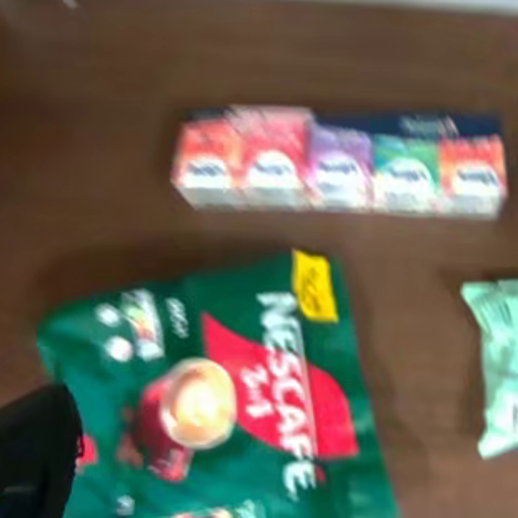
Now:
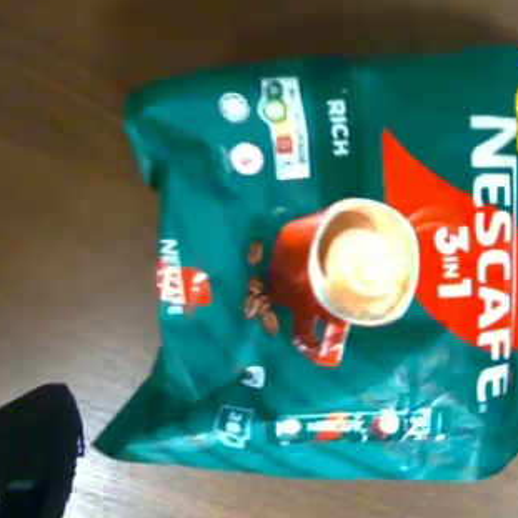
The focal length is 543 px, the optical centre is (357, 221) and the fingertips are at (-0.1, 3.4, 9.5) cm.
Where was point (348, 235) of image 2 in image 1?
[188, 387]
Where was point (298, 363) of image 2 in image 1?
[158, 485]
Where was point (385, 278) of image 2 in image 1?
[213, 411]
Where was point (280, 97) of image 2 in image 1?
[136, 303]
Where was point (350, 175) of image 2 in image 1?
[192, 350]
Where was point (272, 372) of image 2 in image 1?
[139, 498]
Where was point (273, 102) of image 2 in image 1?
[132, 307]
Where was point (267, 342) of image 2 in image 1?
[134, 476]
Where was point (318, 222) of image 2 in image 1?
[166, 381]
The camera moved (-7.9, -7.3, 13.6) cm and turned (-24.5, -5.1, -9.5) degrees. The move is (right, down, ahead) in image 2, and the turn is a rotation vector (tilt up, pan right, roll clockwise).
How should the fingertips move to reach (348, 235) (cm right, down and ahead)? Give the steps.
Match in image 1: (188, 387)
Lens distortion: small
Without the rotation = (188, 387) rotated by (24.5, 5.1, 9.5) degrees = (239, 125)
Shift in y = 125 − 235 = -110 px
Pixels from centre = 125 − 221 = -96 px
Depth = (focal length × move down − pixels from centre × move ahead) / shift = (543 × (-7.3) − (-96) × 13.6) / (-110) = (-3963.9 − (-1305.6)) / (-110) = -2658.3 / (-110) = 24.2 cm
Right of the camera = (x − centre x) × depth / focal length = (348 − 357) × 24.2 / 543 = -0.4 cm
Down from the camera = (y − centre y) × depth / focal length = (235 − 221) × 24.2 / 543 = 0.6 cm
From the fingertips = (right, down, depth) − fingertips = (-0.4, 0.6, 24.2) − (-0.1, 3.4, 9.5) = (-0.3, -2.8, 14.7) cm
Would closing now pinch that exact spot? no
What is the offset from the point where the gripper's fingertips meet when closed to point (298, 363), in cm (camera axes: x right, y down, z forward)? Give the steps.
Match in image 1: (158, 485)
Lens distortion: small
Without the rotation = (158, 485) rotated by (24.5, 5.1, 9.5) degrees = (209, 204)
Shift in y = 204 − 363 = -159 px
Pixels from centre = 204 − 221 = -17 px
Depth = (focal length × move down − pixels from centre × move ahead) / shift = (543 × (-7.3) − (-17) × 13.6) / (-159) = (-3963.9 − (-231.2)) / (-159) = -3732.7 / (-159) = 23.5 cm
Right of the camera = (x − centre x) × depth / focal length = (298 − 357) × 23.5 / 543 = -2.6 cm
Down from the camera = (y − centre y) × depth / focal length = (363 − 221) × 23.5 / 543 = 6.1 cm
From the fingertips = (right, down, depth) − fingertips = (-2.6, 6.1, 23.5) − (-0.1, 3.4, 9.5) = (-2.5, 2.7, 14.0) cm
Would closing now pinch that exact spot? no
